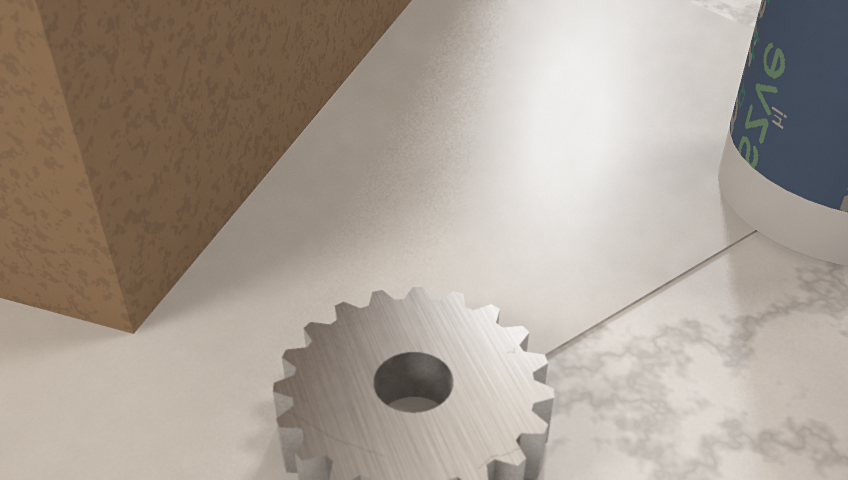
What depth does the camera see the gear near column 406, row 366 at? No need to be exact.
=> Around 0.17 meters.
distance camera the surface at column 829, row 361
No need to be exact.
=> The depth is 0.19 meters.
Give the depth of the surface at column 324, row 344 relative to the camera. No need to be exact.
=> That's 0.17 meters.
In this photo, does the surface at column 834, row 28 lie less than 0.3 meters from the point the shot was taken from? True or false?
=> true
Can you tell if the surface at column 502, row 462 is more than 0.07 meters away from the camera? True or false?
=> true
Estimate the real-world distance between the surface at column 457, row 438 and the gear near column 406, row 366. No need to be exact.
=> My estimate is 0.02 meters.
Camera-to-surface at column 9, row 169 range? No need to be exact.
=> About 0.17 meters.
